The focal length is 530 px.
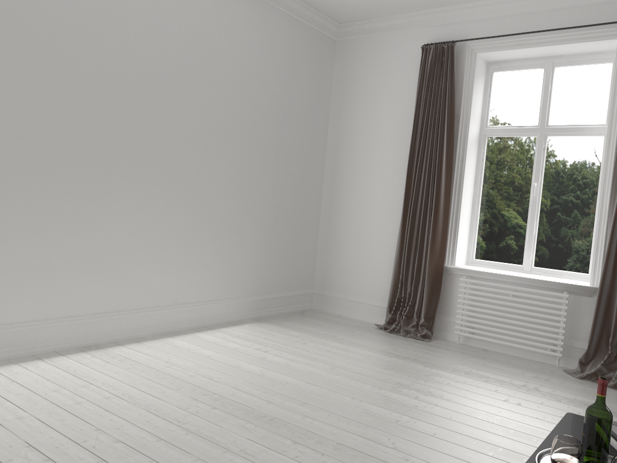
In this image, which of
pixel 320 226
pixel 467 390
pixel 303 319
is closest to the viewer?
pixel 467 390

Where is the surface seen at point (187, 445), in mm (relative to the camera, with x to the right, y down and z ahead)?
(-531, 939, 2348)

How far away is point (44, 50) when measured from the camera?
10.8 ft

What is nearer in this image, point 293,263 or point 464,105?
point 464,105

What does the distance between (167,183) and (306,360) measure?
170 centimetres

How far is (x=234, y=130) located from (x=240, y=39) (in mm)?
775

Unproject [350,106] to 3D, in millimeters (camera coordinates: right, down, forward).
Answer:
(443, -1303, 5570)

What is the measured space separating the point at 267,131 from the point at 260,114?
183 mm

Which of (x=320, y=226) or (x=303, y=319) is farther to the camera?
(x=320, y=226)

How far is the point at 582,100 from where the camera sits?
15.1 ft

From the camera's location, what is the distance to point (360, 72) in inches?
217

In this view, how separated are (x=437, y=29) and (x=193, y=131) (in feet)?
8.21

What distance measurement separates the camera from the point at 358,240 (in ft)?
18.0

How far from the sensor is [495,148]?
5023 mm

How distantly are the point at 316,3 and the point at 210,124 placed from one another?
1695 millimetres

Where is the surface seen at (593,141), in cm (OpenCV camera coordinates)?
(242, -76, 453)

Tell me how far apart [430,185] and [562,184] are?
1.13m

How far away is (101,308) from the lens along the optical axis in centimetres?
377

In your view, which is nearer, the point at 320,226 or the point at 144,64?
the point at 144,64

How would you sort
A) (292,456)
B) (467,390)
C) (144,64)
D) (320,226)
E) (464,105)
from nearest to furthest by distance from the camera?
(292,456), (467,390), (144,64), (464,105), (320,226)

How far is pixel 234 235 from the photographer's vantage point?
15.6 feet

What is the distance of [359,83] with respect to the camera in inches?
217

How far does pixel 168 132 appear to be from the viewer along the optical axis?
4081 mm
